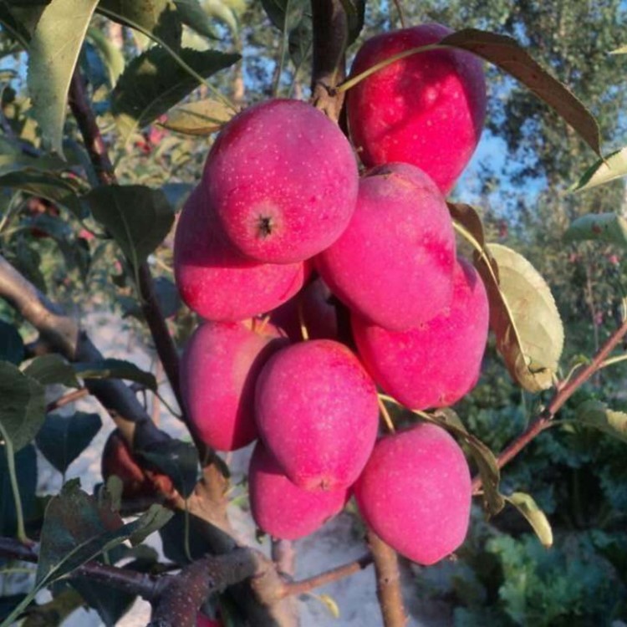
**Question:** Quick one: the cluster of apple at pixel (x=359, y=258) or the tree branch at pixel (x=144, y=268), which is farther out from the camera? Reply in plain English.
**Answer:** It would be the tree branch.

**Question:** Quick one: the pink fruit at pixel (x=417, y=104) or the thin twig at pixel (x=328, y=576), which is farther out from the camera? Reply in plain English.
**Answer:** It would be the thin twig.

**Question:** Quick one: the yellowing leaf at pixel (x=522, y=318) or the point at (x=311, y=134), which is farther out from the camera? Reply in plain English.
**Answer:** It would be the yellowing leaf at pixel (x=522, y=318).

**Question:** Quick one: the point at (x=54, y=520) or the point at (x=408, y=370), which is farther out from the camera? Reply in plain English.
**Answer:** It would be the point at (x=408, y=370).

**Question:** What's the camera's distance to the green leaf at pixel (x=529, y=79)? Reply in plain English.
**Answer:** Roughly 400 mm from the viewpoint.

**Question:** What is the depth value of the point at (x=367, y=361)? Reply in plain English.
**Answer:** About 446 mm from the camera.

**Question:** Any idea how far the cluster of apple at pixel (x=359, y=258) is from the thin twig at pixel (x=328, y=576)? Reply in plain English.
**Answer:** roughly 174 mm

**Question:** Next, the distance between the pink fruit at pixel (x=417, y=104) and the yellowing leaf at pixel (x=522, y=318). Reply in plain English.
**Answer:** approx 95 mm

